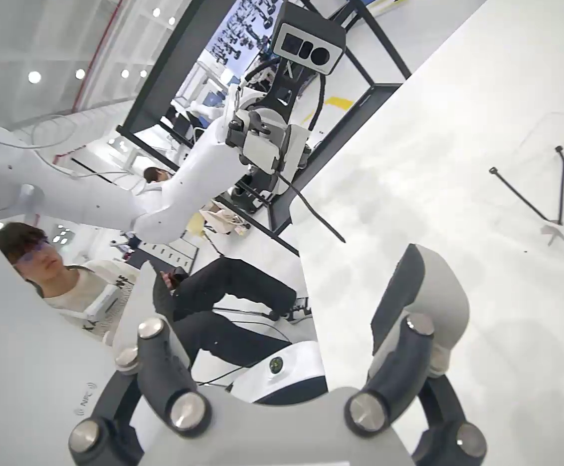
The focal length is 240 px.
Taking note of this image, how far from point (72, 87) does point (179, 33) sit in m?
3.265

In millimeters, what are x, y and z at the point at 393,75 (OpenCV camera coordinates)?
(745, -1057, 1563)

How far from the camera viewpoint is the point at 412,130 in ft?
1.185

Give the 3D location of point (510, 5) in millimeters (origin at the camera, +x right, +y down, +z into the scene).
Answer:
(350, -349, 312)

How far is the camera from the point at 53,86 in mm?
2459

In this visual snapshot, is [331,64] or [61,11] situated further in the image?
[61,11]

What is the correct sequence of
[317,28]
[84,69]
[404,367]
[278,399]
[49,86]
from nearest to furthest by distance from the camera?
[404,367] → [317,28] → [278,399] → [49,86] → [84,69]

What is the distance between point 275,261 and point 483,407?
133.7 centimetres

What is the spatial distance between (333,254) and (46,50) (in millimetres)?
3361

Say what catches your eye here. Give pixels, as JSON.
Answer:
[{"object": "held zip tie", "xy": [314, 213]}]

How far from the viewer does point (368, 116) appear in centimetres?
86.3

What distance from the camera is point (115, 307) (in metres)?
0.616

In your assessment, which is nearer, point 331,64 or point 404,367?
point 404,367

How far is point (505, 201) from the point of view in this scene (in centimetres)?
20.8

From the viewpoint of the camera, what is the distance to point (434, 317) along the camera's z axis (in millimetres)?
78

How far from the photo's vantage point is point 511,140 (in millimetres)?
228

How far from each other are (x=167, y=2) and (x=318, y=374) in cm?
418.1

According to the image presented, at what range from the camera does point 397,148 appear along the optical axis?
0.367 meters
